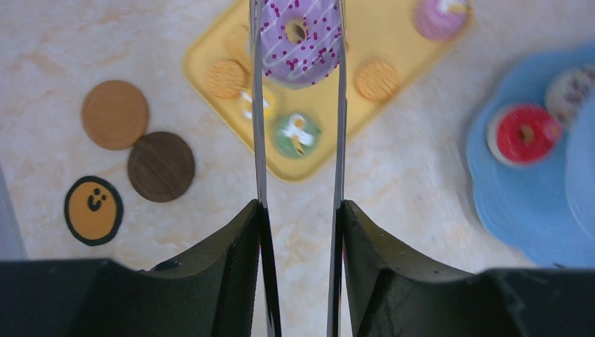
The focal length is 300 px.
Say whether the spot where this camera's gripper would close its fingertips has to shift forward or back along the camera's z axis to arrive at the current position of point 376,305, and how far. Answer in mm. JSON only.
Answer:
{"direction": "back", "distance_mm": 65}

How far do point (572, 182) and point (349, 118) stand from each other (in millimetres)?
217

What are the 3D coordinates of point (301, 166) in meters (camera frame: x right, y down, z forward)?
(-0.001, -0.003, 0.373)

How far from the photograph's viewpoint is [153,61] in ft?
1.276

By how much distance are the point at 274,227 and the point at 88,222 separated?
0.248m

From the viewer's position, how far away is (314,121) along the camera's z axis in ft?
1.219

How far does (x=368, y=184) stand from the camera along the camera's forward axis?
37.0 centimetres

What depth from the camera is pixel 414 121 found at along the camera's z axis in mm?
365

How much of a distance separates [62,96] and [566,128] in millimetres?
618

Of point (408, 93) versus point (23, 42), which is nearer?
point (408, 93)

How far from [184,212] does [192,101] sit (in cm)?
14.2

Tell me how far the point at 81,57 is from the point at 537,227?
0.608m

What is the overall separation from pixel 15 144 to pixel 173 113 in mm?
227

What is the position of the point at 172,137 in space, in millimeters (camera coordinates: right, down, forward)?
(-165, -39, 384)

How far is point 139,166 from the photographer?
38.6 cm

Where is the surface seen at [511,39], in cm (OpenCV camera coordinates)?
(24.8, -15.3, 35.5)

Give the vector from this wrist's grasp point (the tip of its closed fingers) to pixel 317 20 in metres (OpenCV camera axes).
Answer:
(0.008, -0.097, 0.008)

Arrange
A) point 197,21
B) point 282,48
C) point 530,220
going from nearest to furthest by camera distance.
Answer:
1. point 282,48
2. point 530,220
3. point 197,21

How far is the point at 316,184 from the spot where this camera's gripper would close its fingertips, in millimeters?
226

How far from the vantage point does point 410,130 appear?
36.5 centimetres

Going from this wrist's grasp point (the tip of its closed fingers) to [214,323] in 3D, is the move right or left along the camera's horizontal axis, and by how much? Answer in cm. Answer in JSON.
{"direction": "left", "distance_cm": 2.0}

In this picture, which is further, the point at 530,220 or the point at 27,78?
the point at 27,78

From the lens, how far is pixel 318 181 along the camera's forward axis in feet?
1.229

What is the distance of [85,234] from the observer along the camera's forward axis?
1.299ft

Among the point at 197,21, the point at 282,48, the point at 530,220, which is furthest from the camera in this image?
the point at 197,21

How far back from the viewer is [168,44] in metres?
0.387
